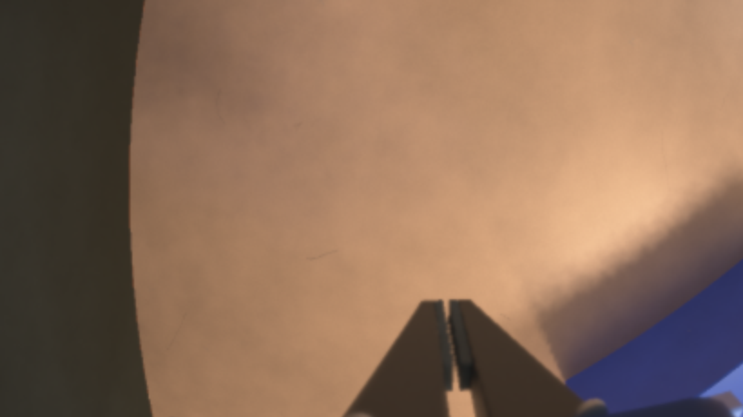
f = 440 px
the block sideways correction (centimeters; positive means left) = -14.4
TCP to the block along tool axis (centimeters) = 3.2
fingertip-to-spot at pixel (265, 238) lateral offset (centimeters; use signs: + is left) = 7.4
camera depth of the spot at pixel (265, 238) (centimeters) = 19.2
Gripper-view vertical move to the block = down
